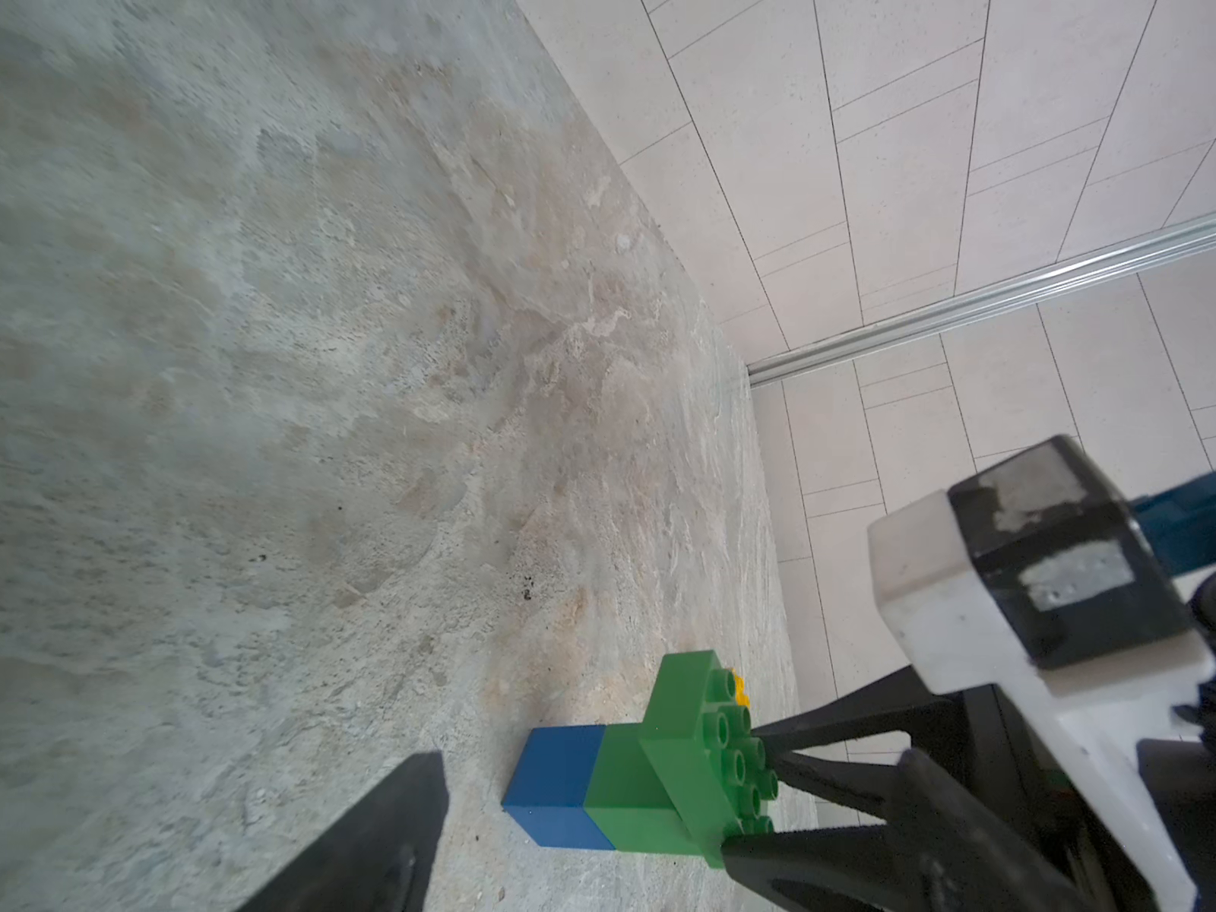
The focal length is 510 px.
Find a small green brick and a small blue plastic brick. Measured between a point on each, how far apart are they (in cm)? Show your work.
Small green brick: pixel (704, 752), depth ≈ 14.4 cm
Small blue plastic brick: pixel (557, 761), depth ≈ 19.9 cm
Difference in the image plane ≈ 6.1 cm
Depth difference = 19.9 - 14.4 = 5.5 cm
Straight-line distance = √(difference in the image plane² + depth difference²) = √(6.1² + 5.5²) = 8.2 cm
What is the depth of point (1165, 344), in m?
0.69
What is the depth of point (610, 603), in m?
0.29
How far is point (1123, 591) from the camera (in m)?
0.09
